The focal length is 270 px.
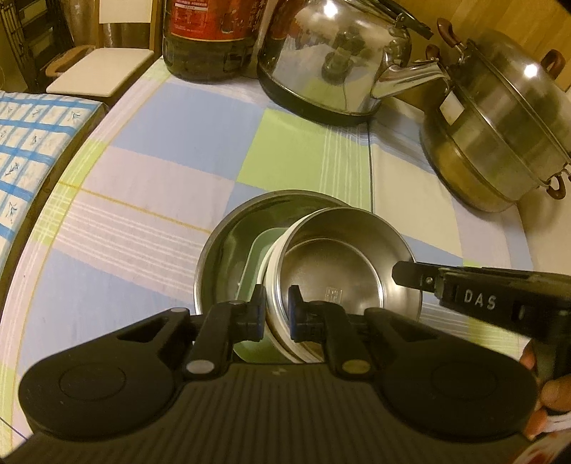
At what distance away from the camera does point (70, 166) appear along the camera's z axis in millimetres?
250

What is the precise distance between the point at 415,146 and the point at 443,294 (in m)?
0.397

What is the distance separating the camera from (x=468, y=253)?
343 millimetres

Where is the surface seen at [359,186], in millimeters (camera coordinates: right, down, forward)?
(109, -53, 347)

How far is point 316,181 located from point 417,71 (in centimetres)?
19.9

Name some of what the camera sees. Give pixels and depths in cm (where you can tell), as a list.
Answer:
- pale green dish (258, 264)
- dark oil bottle (211, 36): 29.5 cm
- blue-grid cloth (32, 142)
- small steel bowl (342, 264): 19.4 cm
- lidded steel steamer pot (506, 125)
- white board (104, 71): 79.6 cm

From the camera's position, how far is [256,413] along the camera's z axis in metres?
0.045

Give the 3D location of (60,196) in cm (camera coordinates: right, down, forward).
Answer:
(-25.4, -3.4, 23.1)

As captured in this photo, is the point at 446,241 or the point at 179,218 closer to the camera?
the point at 179,218

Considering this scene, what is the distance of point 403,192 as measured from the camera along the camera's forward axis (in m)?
0.363

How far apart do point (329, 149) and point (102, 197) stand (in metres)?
0.303

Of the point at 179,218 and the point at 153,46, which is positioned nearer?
the point at 179,218

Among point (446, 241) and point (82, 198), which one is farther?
point (446, 241)

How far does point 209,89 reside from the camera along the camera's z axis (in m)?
0.365

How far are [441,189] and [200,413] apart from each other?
18.48 inches

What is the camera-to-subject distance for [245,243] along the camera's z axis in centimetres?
25.1

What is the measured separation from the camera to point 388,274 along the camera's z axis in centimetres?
19.1

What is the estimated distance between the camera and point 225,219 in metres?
0.238
